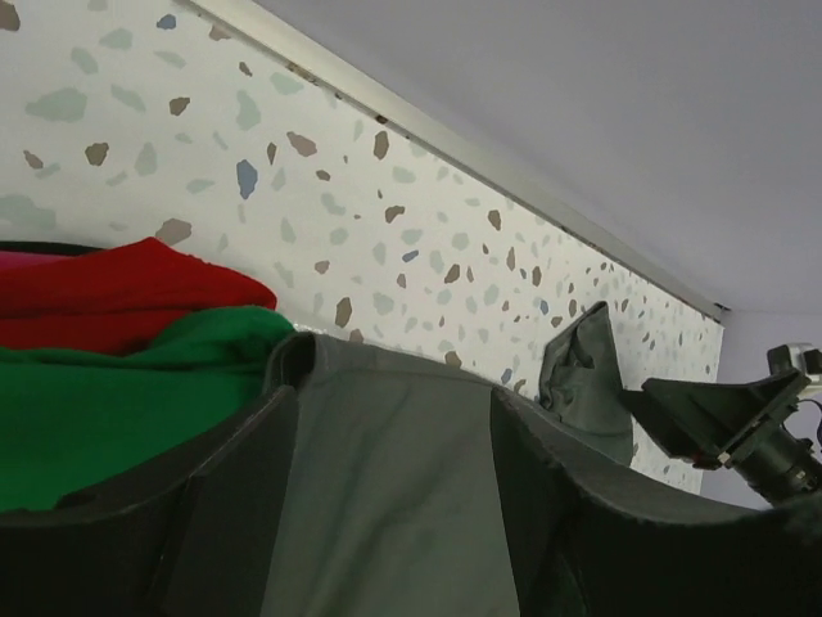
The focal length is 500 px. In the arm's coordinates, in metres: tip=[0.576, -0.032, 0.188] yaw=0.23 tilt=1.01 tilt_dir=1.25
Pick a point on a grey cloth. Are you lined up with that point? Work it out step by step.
Grey cloth: pixel (581, 382)
Where the gripper would land if lowered straight down: (287, 369)
Gap right in the image ~ 0.372 m
Gap up in the image ~ -0.058 m
Image right, in the arm's axes = (cos(yaw), sin(yaw)) = (cos(0.23), sin(0.23)) = (0.974, 0.228)
Image up, in the arm's axes = (-sin(yaw), cos(yaw)) = (-0.228, 0.974)
Move = gap right * image right + gap up * image up = 0.372 * (0.974, 0.228) + (-0.058) * (-0.228, 0.974) = (0.376, 0.028) m
Goal = tip + move = (0.576, -0.032) + (0.376, 0.028) = (0.952, -0.004) m
Length of the move = sqrt(0.376**2 + 0.028**2) = 0.377 m
Lined up (within 0.02 m)? 0.377 >= 0.02, so no
